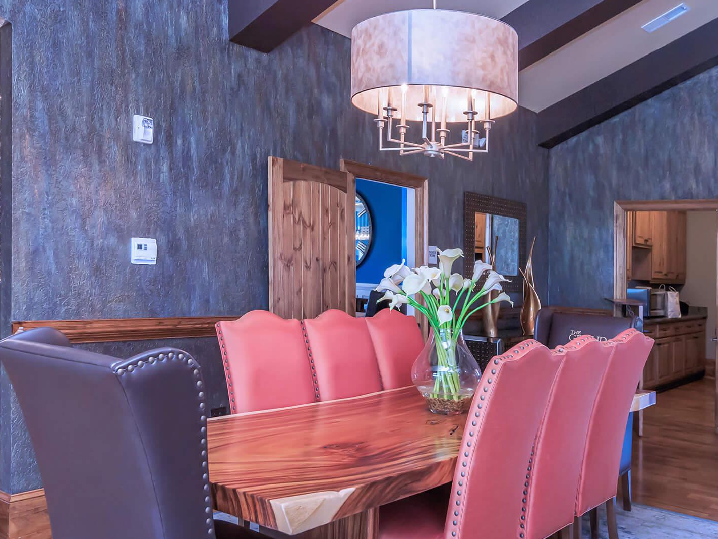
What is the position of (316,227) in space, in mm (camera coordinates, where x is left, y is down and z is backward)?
(257, -250, -4364)

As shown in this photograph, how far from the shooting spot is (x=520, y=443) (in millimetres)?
2089

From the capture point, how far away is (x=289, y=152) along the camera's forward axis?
4367 mm

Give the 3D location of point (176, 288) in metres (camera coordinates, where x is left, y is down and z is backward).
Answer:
(0.93, 0.10, -3.66)

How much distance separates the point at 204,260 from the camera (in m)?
3.80

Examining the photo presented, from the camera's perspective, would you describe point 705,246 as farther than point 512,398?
Yes

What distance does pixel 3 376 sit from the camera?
3201 mm

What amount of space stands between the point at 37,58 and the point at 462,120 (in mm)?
1863

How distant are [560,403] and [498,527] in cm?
43

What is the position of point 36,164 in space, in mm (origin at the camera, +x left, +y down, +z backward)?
(1400, -454, -3096)

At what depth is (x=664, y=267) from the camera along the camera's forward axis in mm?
8946

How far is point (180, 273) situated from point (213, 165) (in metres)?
0.61

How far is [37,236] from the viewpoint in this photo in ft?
10.1

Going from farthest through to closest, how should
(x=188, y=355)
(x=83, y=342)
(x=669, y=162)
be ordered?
(x=669, y=162), (x=83, y=342), (x=188, y=355)

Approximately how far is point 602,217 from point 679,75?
136 cm

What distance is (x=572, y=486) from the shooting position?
8.17ft

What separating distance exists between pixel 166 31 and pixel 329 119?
4.36ft

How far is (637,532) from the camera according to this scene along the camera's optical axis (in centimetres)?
343

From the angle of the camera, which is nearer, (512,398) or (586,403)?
(512,398)

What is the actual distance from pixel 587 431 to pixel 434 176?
3.36 metres

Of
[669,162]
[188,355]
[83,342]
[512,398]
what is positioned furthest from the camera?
[669,162]

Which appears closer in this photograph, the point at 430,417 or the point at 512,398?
the point at 512,398

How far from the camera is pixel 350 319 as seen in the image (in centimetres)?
324
